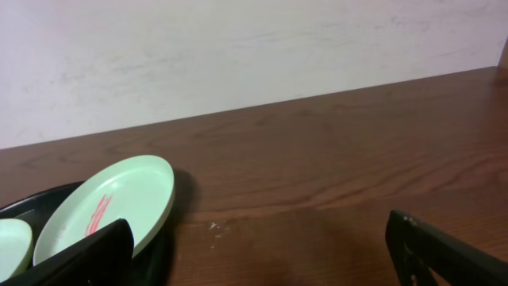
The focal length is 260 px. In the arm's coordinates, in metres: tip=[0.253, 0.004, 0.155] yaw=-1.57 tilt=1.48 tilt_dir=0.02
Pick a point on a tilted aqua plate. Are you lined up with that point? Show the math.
Tilted aqua plate: at (111, 207)
Going straight down, the gripper lands: below the picture
Gap right in the picture: about -0.223 m
Gap up in the picture: about 0.195 m
Picture right, in the arm's axes = (cos(yaw), sin(yaw)) = (cos(-1.57), sin(-1.57)) = (0.001, -1.000)
Picture up, in the arm's axes = (-sin(yaw), cos(yaw)) = (1.000, 0.001)
Move = gap right * picture right + gap up * picture up = -0.223 * (0.001, -1.000) + 0.195 * (1.000, 0.001) = (0.195, 0.223) m
Goal = tip + move = (0.253, 0.004) + (0.195, 0.223) = (0.448, 0.227) m
Length of the move = sqrt(0.195^2 + 0.223^2) = 0.296 m
Lined up (within 0.02 m)? 0.296 >= 0.02, so no
